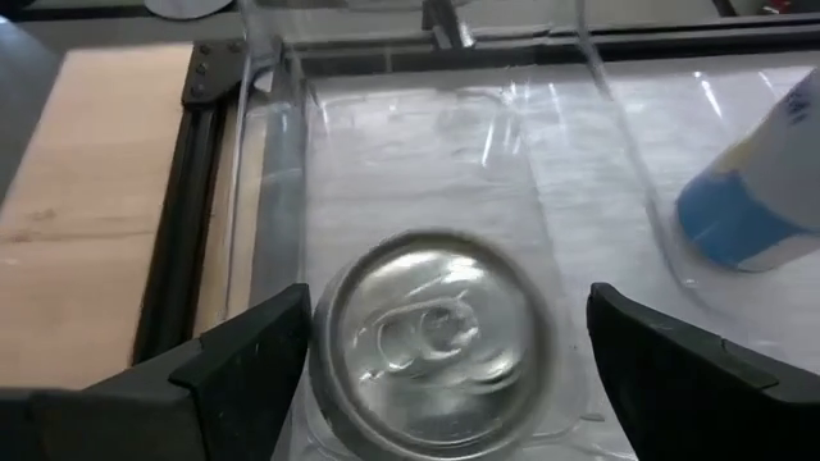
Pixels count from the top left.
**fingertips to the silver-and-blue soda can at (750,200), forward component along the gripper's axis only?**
About 103 millimetres, forward only.

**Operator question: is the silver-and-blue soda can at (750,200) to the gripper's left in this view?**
No

